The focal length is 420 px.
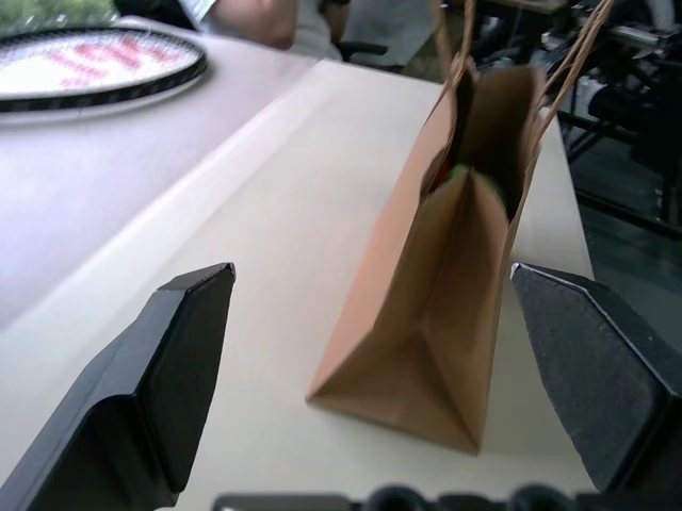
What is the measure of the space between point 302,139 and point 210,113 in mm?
121

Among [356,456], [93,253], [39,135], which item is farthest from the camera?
[39,135]

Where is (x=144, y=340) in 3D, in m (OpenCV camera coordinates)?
(-0.032, 0.014, 0.067)

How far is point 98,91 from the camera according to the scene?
17.88 inches

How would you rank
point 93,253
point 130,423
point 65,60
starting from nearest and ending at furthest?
1. point 130,423
2. point 93,253
3. point 65,60

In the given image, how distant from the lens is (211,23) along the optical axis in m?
0.84

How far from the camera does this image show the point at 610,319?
0.232 feet

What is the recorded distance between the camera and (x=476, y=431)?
0.716ft

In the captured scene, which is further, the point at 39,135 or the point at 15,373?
the point at 39,135

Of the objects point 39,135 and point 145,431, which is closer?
point 145,431

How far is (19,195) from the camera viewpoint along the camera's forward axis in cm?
34.0

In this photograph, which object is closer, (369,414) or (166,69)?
(369,414)

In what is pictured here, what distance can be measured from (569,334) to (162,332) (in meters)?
0.07

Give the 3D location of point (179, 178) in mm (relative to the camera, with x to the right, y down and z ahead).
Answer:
(-151, -73, 389)

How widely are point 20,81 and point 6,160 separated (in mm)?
148

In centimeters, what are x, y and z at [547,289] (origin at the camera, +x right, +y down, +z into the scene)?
(4.5, 0.7, 9.1)

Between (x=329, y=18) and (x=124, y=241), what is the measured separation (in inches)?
38.27

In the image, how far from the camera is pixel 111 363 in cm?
6.4

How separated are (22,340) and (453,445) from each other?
0.26 meters

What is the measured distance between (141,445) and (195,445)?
15 millimetres

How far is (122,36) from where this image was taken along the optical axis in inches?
24.40

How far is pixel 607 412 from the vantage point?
0.07 m

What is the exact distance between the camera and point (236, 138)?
1.501 feet
